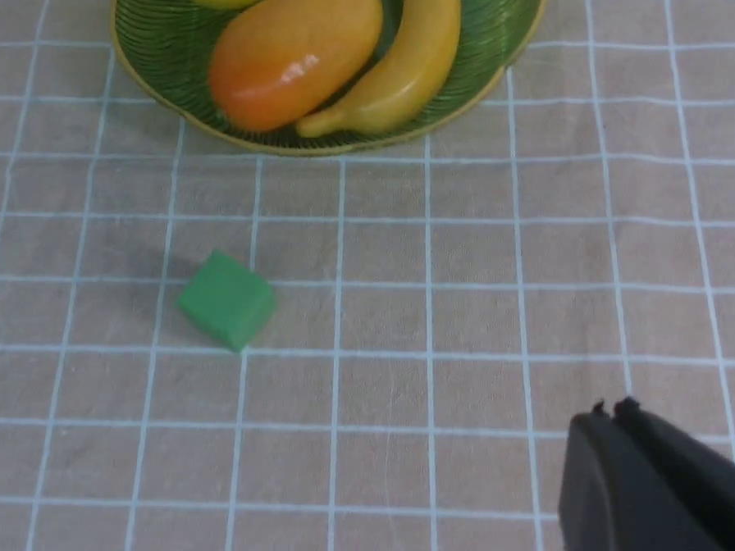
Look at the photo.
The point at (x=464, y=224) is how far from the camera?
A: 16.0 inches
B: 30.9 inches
A
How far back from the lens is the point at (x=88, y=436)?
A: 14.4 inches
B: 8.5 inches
A
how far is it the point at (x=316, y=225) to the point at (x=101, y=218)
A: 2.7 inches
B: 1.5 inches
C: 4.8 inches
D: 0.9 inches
C
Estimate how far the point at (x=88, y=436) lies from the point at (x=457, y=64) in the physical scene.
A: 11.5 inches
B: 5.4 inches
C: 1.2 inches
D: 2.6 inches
A
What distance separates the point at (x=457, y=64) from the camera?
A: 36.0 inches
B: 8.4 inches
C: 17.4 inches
C
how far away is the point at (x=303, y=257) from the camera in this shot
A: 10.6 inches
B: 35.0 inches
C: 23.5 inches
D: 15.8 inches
D
